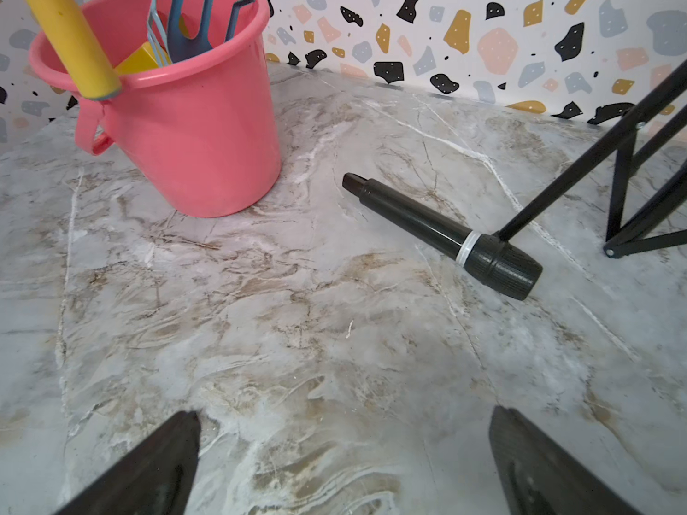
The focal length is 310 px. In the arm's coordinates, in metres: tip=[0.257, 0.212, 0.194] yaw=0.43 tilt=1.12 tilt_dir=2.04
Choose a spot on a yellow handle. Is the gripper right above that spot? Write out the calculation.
Yellow handle: pixel (64, 25)
Where the gripper would land: (365, 473)
Offset right in the picture ≈ -0.174 m
Offset up in the picture ≈ 0.198 m
Picture right, in the arm's axes = (cos(yaw), sin(yaw)) = (cos(0.43), sin(0.43)) = (0.909, 0.417)
Picture up, in the arm's axes = (-sin(yaw), cos(yaw)) = (-0.417, 0.909)
Move = offset right · picture right + offset up · picture up = -0.174 · (0.909, 0.417) + 0.198 · (-0.417, 0.909) = (-0.241, 0.107) m
Goal = tip + move = (0.257, 0.212) + (-0.241, 0.107) = (0.016, 0.319) m
Distance to move = √((-0.241)² + 0.107²) = 0.264 m
Lined up (within 0.02 m)? 0.264 ≥ 0.02, so no
